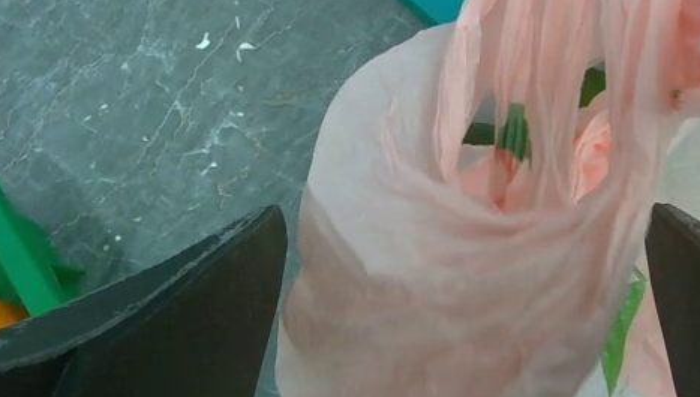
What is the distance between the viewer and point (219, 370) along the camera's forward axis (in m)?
0.116

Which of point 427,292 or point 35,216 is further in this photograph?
point 35,216

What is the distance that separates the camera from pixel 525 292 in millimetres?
134

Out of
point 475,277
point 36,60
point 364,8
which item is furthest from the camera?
point 36,60

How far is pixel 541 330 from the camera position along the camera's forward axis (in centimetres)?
13.3

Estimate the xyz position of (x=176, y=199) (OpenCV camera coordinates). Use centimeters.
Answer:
(-9.0, 0.0, 37.0)

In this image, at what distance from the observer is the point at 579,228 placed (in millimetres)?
128

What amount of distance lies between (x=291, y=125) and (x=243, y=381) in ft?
0.827

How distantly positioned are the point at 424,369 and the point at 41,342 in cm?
8.3

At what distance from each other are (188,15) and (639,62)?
1.084 ft

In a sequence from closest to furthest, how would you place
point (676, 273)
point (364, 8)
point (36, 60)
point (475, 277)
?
point (676, 273) < point (475, 277) < point (364, 8) < point (36, 60)

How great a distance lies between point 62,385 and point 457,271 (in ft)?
0.275

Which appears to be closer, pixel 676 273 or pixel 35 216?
pixel 676 273

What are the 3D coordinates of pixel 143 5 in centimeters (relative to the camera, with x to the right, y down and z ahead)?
(-12.1, -11.6, 40.6)

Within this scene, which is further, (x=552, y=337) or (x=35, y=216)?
(x=35, y=216)

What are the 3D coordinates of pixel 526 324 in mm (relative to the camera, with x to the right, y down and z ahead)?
(37, 27, 135)

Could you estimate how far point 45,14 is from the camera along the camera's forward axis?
1.361 feet

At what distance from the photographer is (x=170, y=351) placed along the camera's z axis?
0.099 metres

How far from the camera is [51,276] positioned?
0.310 metres

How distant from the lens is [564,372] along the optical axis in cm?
13.1

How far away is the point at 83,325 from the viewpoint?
0.294 feet
